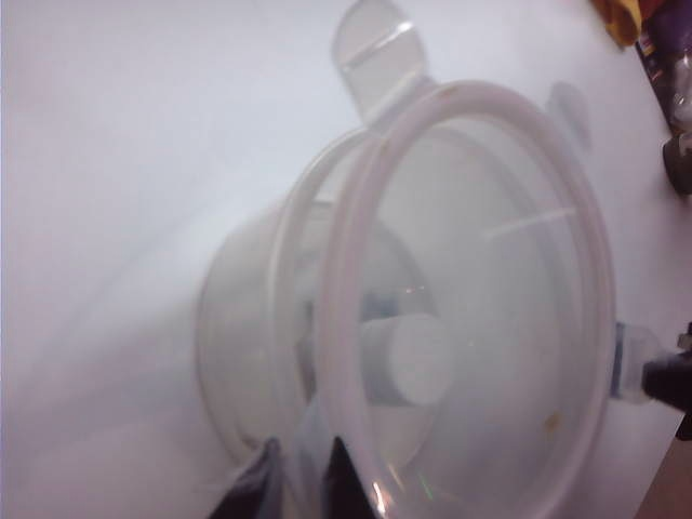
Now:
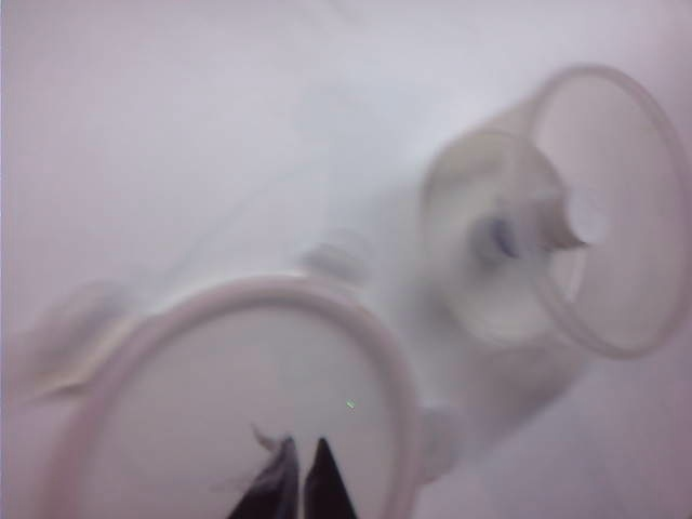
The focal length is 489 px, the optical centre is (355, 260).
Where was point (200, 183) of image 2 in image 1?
out of view
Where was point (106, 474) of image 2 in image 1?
out of view
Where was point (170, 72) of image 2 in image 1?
out of view
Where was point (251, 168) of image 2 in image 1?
out of view
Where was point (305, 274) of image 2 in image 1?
out of view
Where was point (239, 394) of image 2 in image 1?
out of view
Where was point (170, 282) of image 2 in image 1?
out of view
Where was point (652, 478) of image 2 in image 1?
out of view
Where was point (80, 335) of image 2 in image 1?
out of view
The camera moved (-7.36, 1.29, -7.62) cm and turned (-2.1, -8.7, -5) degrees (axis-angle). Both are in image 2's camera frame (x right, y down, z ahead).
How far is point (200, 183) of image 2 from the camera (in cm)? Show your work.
Same point in image 1: out of view, so can't triangulate
Depth ≈ 21.1 cm
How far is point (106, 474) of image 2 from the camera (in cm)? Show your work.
Same point in image 1: out of view, so can't triangulate
Depth ≈ 17.7 cm
